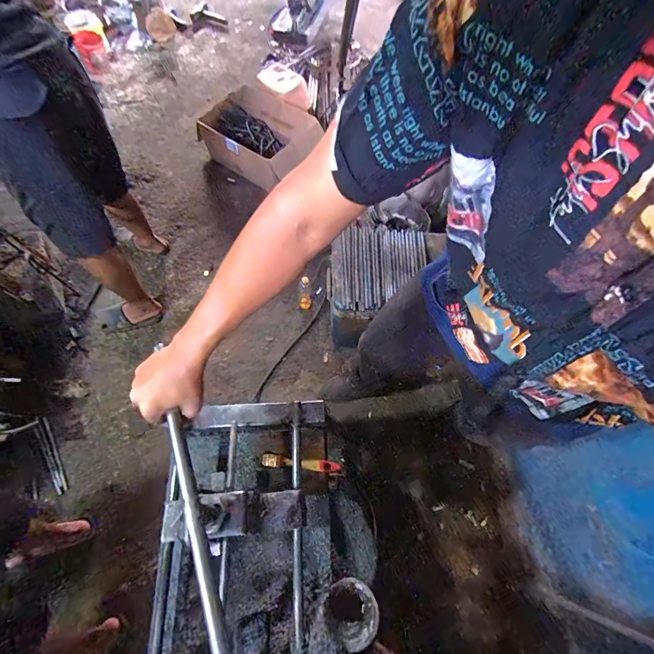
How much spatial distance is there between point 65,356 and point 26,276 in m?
0.334

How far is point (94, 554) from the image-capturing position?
46.07 inches

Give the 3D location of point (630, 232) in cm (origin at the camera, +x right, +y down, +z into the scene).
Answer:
(17.0, -5.3, 19.8)

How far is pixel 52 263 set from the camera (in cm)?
138.5

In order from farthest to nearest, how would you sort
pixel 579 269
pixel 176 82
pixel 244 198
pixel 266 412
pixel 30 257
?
pixel 176 82, pixel 244 198, pixel 30 257, pixel 266 412, pixel 579 269

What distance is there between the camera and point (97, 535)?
46.57 inches

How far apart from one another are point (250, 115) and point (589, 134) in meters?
2.006

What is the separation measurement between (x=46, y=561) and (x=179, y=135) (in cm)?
213.3

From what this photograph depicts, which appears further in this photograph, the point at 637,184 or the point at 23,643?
the point at 23,643

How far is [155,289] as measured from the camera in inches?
59.97

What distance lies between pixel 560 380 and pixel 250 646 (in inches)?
25.84

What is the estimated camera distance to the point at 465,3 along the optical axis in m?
0.197

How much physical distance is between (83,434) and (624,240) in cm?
161.3

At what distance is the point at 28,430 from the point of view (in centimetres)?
118.8

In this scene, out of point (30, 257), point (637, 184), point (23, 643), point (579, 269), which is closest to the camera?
point (637, 184)

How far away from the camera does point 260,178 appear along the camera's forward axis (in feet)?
5.730

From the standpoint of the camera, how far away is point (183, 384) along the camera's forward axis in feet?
1.456

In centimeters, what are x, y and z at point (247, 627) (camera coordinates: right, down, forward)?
(-14.3, 53.4, 61.8)

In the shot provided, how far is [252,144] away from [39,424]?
1552 millimetres

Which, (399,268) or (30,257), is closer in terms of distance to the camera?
(399,268)

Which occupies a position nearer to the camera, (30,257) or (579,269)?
(579,269)

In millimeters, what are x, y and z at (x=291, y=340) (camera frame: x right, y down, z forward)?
(-148, 54, 1423)

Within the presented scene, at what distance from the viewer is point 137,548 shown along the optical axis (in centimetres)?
123.1
